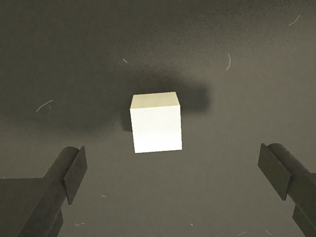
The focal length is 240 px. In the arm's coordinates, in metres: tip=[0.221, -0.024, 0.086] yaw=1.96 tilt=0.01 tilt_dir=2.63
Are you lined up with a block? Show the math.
Block: pixel (156, 122)
Spot straight below the gripper: (168, 126)
Gap right in the picture ≈ -0.009 m
Gap up in the picture ≈ 0.005 m
Picture right, in the arm's axes = (cos(yaw), sin(yaw)) = (cos(1.96), sin(1.96)) = (-0.379, 0.925)
Picture up, in the arm's axes = (-sin(yaw), cos(yaw)) = (-0.925, -0.379)
Move = gap right · picture right + gap up · picture up = -0.009 · (-0.379, 0.925) + 0.005 · (-0.925, -0.379) = (-0.001, -0.010) m
Goal = tip + move = (0.221, -0.024) + (-0.001, -0.010) = (0.220, -0.034) m
Distance to move = √((-0.001)² + (-0.010)²) = 0.010 m
Lined up (within 0.02 m)? 0.010 < 0.02, so yes
